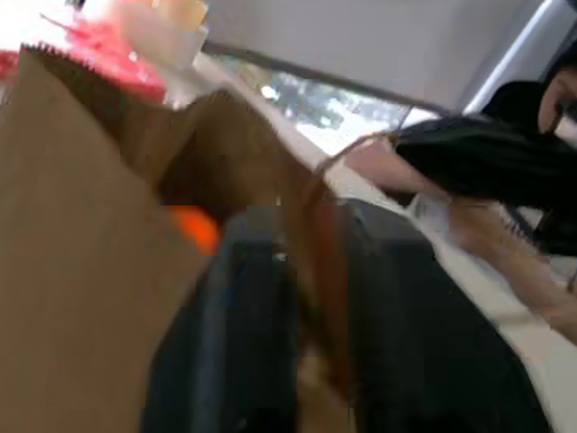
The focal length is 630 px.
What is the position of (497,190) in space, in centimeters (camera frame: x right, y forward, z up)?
(8.3, 25.3, 1.1)

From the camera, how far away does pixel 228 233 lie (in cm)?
8.3

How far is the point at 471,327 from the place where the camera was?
6.9 centimetres

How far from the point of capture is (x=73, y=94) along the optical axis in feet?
0.557

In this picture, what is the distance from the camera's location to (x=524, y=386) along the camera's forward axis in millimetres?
66

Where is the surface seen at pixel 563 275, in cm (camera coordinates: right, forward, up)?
(41.2, 96.7, -8.8)

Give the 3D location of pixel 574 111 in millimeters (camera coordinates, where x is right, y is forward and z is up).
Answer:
(122, 270, 45)

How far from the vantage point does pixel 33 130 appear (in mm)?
175

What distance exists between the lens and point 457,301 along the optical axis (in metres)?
0.073

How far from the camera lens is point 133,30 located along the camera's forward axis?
29.03 inches

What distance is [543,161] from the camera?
25.0 cm

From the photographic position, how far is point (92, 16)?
743 millimetres
